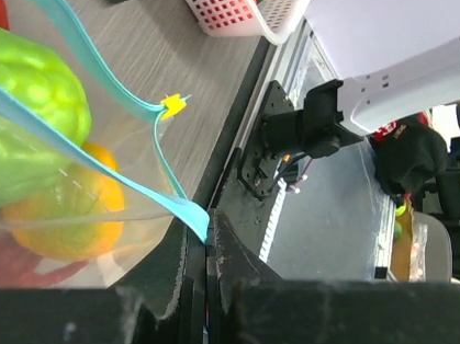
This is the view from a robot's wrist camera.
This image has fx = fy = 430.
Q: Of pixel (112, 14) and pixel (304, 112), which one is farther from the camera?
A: Pixel (304, 112) is more distant.
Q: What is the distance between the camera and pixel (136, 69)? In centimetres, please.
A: Its depth is about 47.1 cm.
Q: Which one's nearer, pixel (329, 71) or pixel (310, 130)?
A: Closer: pixel (310, 130)
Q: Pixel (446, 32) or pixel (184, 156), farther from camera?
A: Probably pixel (446, 32).
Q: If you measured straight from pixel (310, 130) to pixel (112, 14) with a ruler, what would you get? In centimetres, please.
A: Approximately 28.5 cm.
